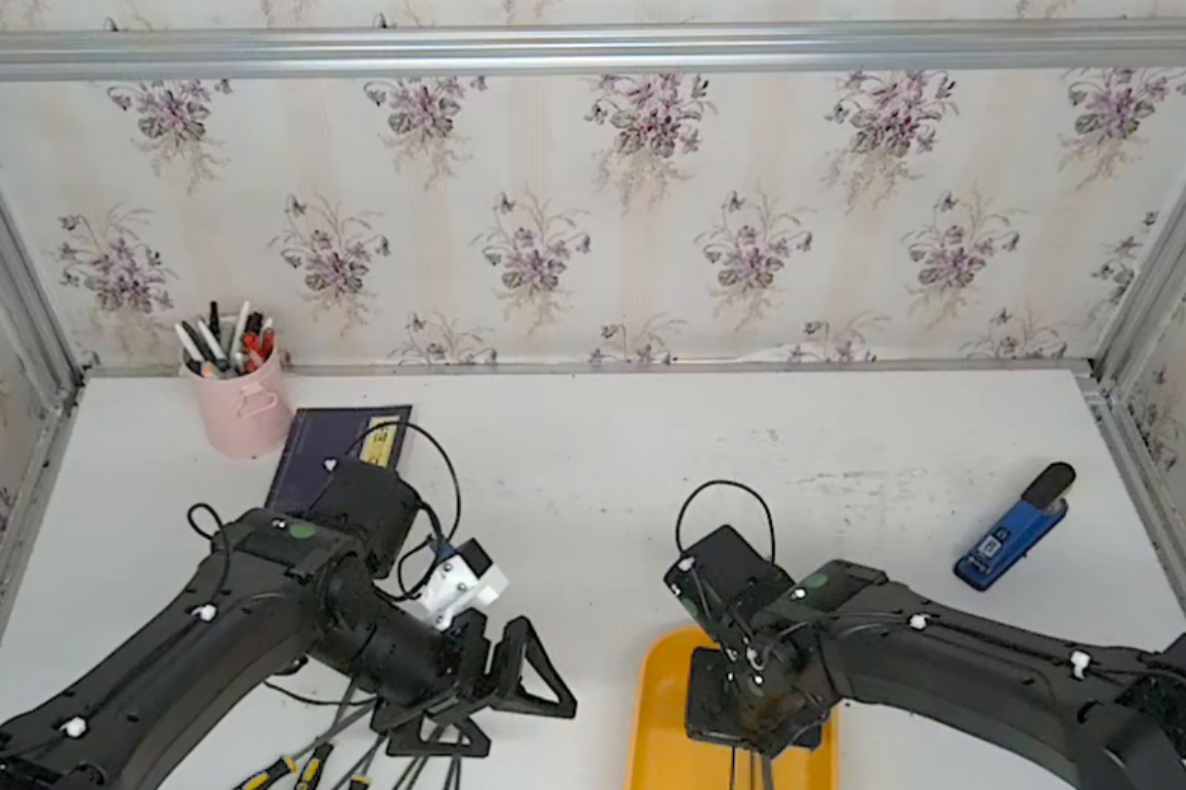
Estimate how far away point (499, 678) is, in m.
0.705
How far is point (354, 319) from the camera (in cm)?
122.3
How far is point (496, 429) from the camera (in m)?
1.189
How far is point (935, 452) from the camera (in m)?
1.165
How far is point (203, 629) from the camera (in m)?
0.554
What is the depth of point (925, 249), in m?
1.173
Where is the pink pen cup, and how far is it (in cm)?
(236, 366), 105.2 cm
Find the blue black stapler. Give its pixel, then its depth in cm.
(1041, 505), 105.7 cm
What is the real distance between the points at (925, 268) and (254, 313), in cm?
70.7
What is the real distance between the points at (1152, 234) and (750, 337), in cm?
42.3
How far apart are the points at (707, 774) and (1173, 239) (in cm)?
73.7
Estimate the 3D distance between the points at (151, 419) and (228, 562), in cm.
66.2
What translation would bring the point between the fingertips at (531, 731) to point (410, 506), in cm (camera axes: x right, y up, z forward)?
-8.1, 16.4, -4.8
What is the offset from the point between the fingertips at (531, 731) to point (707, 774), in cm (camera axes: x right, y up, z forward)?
14.4, -6.4, 12.2
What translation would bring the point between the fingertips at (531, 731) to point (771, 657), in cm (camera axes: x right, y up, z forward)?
14.9, 7.3, -11.9
